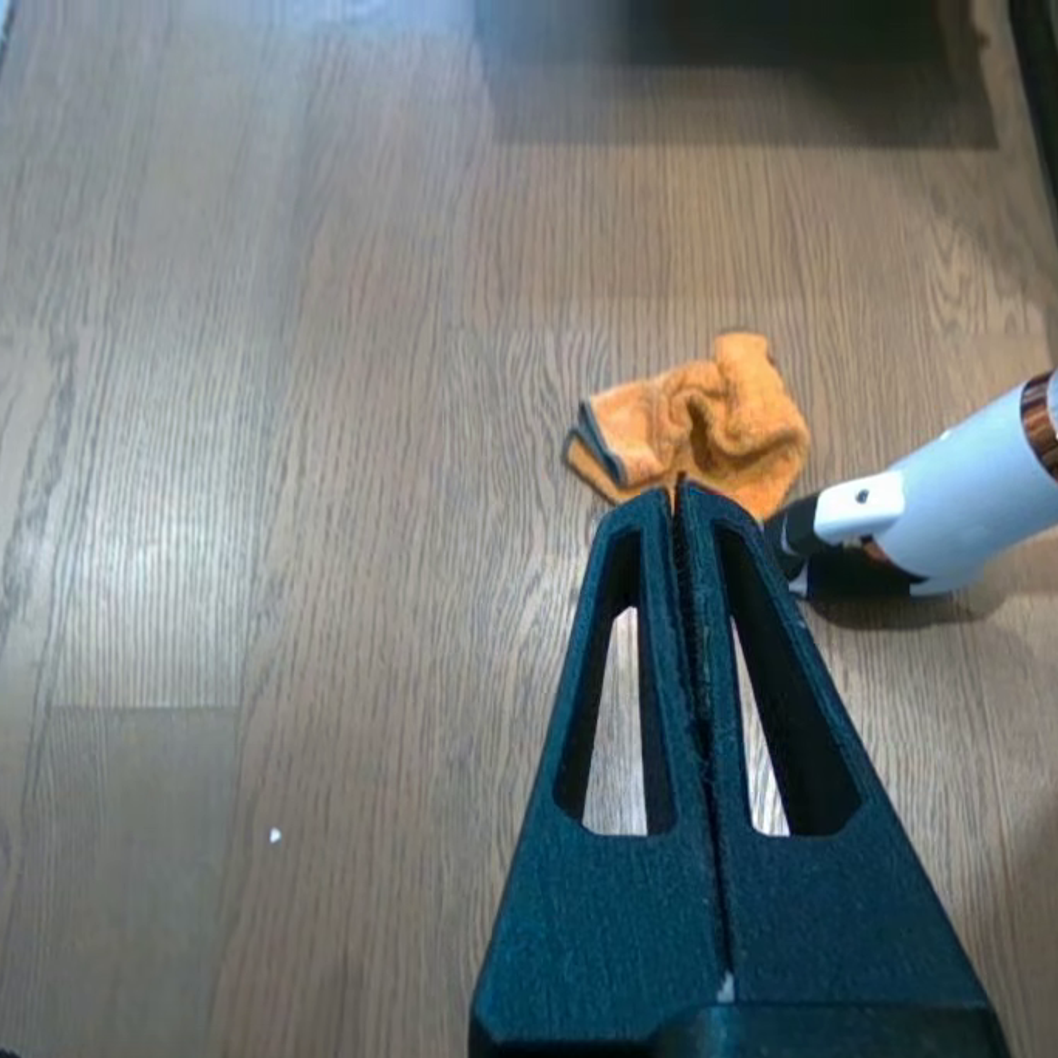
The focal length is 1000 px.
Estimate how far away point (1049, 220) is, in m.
0.849
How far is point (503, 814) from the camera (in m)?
0.647
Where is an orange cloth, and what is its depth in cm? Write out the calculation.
Pixel: (692, 419)
Opposite edges: (600, 494), (796, 402)
Apparent span = sqrt((796 - 600)^2 + (494 - 402)^2) = 217 px
Actual span: about 15.4 cm
Depth = focal length * actual span / apparent span = 1000 * 15.4 / 217 = 71.0 cm
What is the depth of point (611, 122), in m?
0.863
